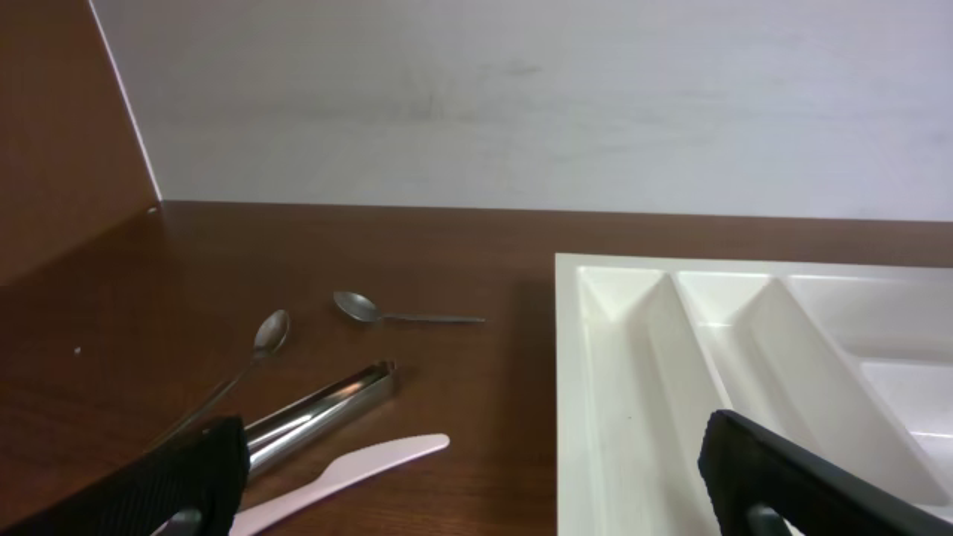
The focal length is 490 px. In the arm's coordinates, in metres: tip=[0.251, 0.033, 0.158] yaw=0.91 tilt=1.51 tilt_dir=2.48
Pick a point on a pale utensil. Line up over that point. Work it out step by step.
Pale utensil: pixel (381, 456)
Going straight down, the gripper lands: below the image
Offset right in the image: about -0.062 m
Offset up in the image: about 0.135 m
Image right, in the arm's axes = (cos(yaw), sin(yaw)) = (cos(0.91), sin(0.91)) = (0.614, 0.790)
Image up, in the arm's axes = (-sin(yaw), cos(yaw)) = (-0.790, 0.614)
Move = offset right * image right + offset up * image up = -0.062 * (0.614, 0.790) + 0.135 * (-0.790, 0.614) = (-0.145, 0.034) m
Target = tip + move = (0.251, 0.033) + (-0.145, 0.034) = (0.106, 0.067) m
Length of the move = sqrt((-0.145)^2 + 0.034^2) = 0.149 m
Lined up to begin with (within 0.02 m)? 0.149 >= 0.02, so no
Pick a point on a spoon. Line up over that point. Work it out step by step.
Spoon: pixel (352, 302)
Going straight down, the gripper lands: below the image
Offset right in the image: about -0.113 m
Offset up in the image: about 0.286 m
Image right, in the arm's axes = (cos(yaw), sin(yaw)) = (cos(0.91), sin(0.91)) = (0.614, 0.790)
Image up, in the arm's axes = (-sin(yaw), cos(yaw)) = (-0.790, 0.614)
Move = offset right * image right + offset up * image up = -0.113 * (0.614, 0.790) + 0.286 * (-0.790, 0.614) = (-0.295, 0.086) m
Target = tip + move = (0.251, 0.033) + (-0.295, 0.086) = (-0.044, 0.119) m
Length of the move = sqrt((-0.295)^2 + 0.086^2) = 0.307 m
Lined up to begin with (within 0.02 m)? 0.307 >= 0.02, so no
